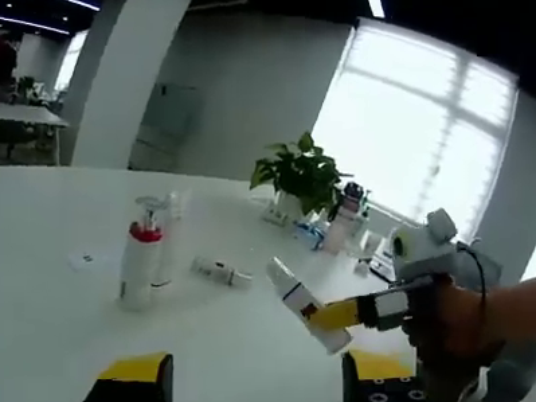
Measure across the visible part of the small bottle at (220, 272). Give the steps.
Physical size ~ 11.9 cm
Endpoints: (194, 262), (249, 284)
Size in the image = sqrt((249 - 194)**2 + (284 - 262)**2) = 59 px
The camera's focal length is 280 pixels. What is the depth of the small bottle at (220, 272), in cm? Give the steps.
Distance from the camera = focal length * physical size / size in the image = 280 * 11.9 / 59 = 56.5 cm
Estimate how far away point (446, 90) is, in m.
1.882
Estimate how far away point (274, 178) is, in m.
1.142
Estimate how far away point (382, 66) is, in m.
2.145
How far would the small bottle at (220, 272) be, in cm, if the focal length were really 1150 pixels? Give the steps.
Distance from the camera = focal length * physical size / size in the image = 1150 * 11.9 / 59 = 231.9 cm
